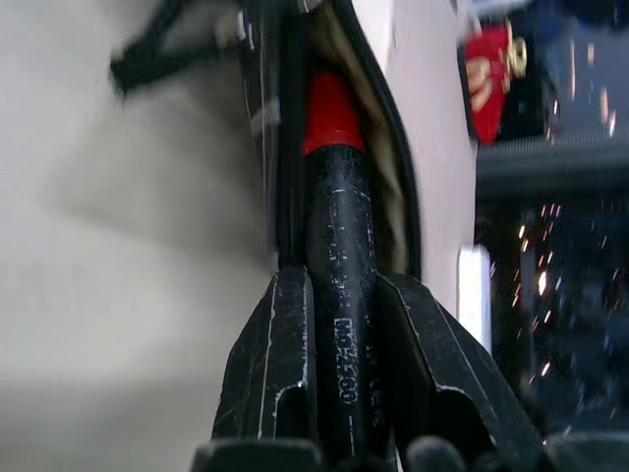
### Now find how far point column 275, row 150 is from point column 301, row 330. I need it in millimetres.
57 mm

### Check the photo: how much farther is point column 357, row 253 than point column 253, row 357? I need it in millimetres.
28 mm

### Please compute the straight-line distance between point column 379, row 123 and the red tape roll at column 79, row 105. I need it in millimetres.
Not in the image

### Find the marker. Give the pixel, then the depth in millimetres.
column 334, row 237, 93 mm

